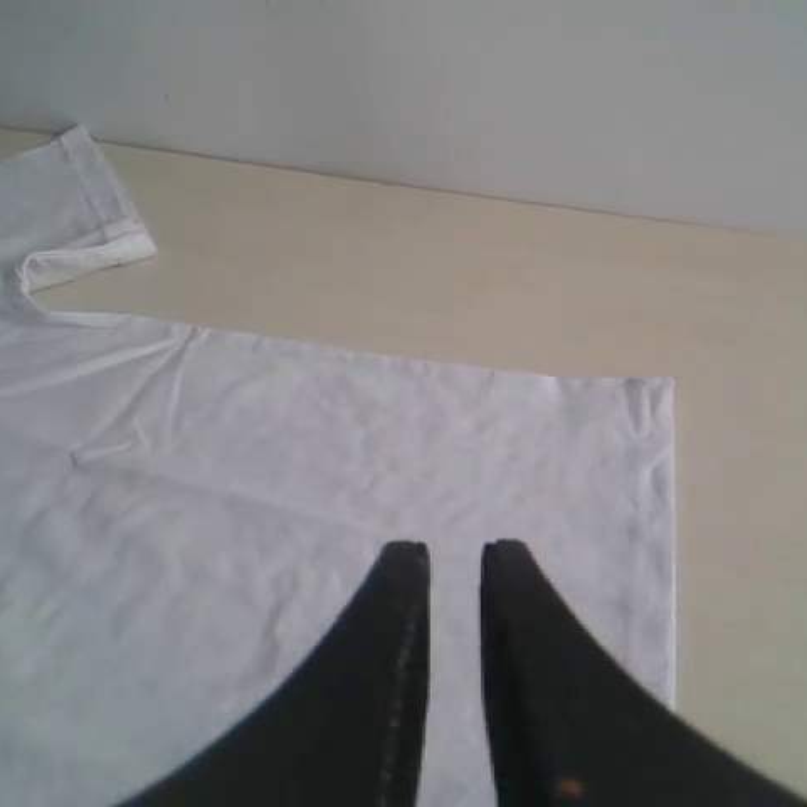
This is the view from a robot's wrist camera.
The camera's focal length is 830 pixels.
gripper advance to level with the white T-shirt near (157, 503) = 28 cm
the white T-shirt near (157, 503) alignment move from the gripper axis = left 15 cm, then down 14 cm
